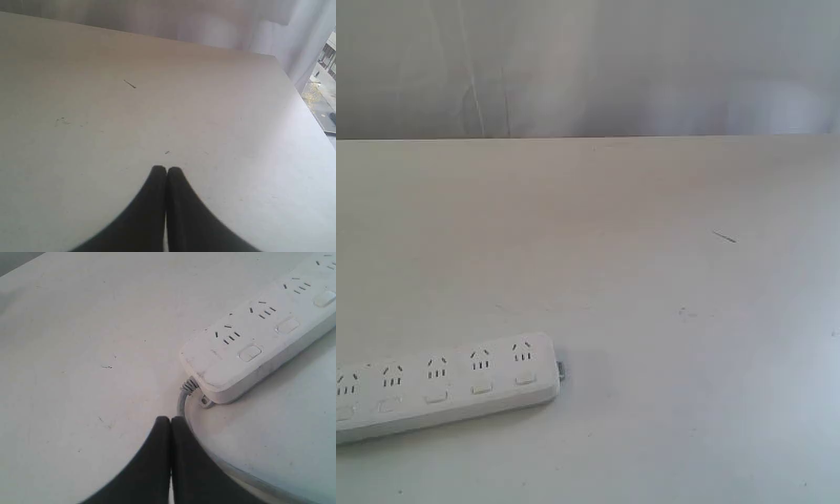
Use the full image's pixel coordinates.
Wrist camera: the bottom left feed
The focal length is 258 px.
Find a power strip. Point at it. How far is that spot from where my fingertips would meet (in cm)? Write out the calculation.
Where the fingertips would meet: pixel (170, 435), depth ≈ 12.0 cm
Power strip: pixel (262, 331), depth ≈ 22.4 cm
Forward = object depth - fingertip depth = 22.4 - 12.0 = 10.4 cm
Right of the fingertips ≈ 8.0 cm
Down from the fingertips ≈ -6.2 cm
Distance = sqrt(forward^2 + right^2 + down^2) = sqrt(10.4^2 + 8.0^2 + (-6.2)^2) = 14.5 cm
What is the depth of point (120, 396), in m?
0.274
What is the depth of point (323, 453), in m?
0.180
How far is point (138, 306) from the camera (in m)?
0.362
